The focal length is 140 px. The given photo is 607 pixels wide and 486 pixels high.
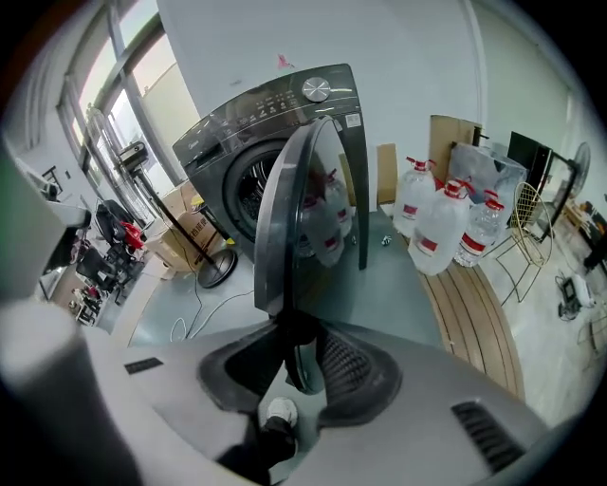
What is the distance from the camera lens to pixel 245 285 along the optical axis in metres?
0.944

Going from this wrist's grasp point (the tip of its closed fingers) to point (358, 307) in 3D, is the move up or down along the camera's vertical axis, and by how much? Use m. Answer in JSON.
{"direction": "down", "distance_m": 0.240}

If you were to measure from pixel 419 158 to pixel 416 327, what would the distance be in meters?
1.233

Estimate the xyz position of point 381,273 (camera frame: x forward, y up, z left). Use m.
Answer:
(0.714, -0.150, -0.425)

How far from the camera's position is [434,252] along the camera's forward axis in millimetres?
586

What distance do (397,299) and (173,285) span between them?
197.1cm

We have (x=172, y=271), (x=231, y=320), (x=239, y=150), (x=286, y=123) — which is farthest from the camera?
(x=172, y=271)

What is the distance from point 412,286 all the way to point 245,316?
3.127ft

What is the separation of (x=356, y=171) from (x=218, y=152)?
1.374 feet

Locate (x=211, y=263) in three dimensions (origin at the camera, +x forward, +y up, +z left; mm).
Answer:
(1128, -151, 805)

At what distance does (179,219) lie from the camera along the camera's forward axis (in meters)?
1.034

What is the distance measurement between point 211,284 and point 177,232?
0.563 m

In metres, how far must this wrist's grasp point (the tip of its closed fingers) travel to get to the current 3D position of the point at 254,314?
0.811

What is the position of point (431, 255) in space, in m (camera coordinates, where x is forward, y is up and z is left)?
(0.610, -0.051, -0.676)

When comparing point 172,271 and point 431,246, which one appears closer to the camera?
point 431,246

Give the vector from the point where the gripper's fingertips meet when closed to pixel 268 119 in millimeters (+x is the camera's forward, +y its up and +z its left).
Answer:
(181, 376, 81)

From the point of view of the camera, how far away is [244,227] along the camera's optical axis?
57.4 centimetres

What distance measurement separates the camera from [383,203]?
3.726ft

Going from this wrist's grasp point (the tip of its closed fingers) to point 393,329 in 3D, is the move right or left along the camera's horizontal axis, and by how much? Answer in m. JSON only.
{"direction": "right", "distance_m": 0.402}

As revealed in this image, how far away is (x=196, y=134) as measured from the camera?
30.2cm

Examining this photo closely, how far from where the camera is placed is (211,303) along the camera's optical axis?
0.912m

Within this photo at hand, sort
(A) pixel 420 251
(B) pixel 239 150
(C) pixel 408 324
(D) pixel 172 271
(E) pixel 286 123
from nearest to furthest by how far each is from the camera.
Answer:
(E) pixel 286 123 → (B) pixel 239 150 → (C) pixel 408 324 → (A) pixel 420 251 → (D) pixel 172 271

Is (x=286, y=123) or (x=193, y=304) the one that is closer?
(x=286, y=123)

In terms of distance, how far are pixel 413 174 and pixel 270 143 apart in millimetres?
854

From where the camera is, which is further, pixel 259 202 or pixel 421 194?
pixel 421 194

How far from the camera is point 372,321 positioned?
22.52 inches

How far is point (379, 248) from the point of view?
0.829m
